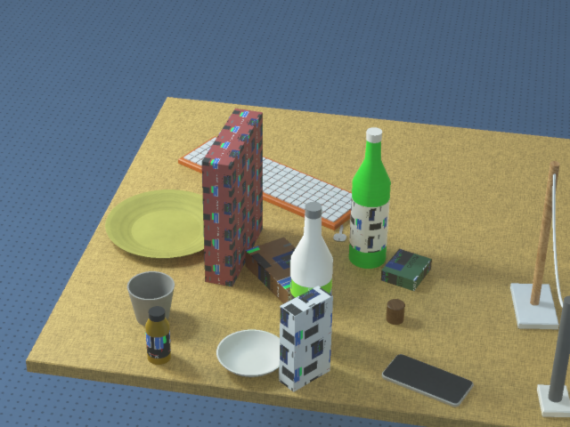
Input: Need depth of the cylinder near column 395, row 311 from the camera. (in m)
Output: 2.55 m.
Input: I want to know how far the bottle near column 158, row 336 is from the camera. (in m)
Output: 2.43 m.
Input: Please identify which of point column 191, row 177 and the box near column 232, row 196 is nearest the camera.
Output: The box near column 232, row 196.
Input: Which is closer to the camera if you compare point column 186, row 22 and point column 247, row 286?
Output: Point column 247, row 286.
Input: Give me the range from the camera to point column 421, row 286. (in m)
Output: 2.67 m.
Input: In this picture, how far from the camera is point column 319, row 356 (m)?
Output: 2.41 m.
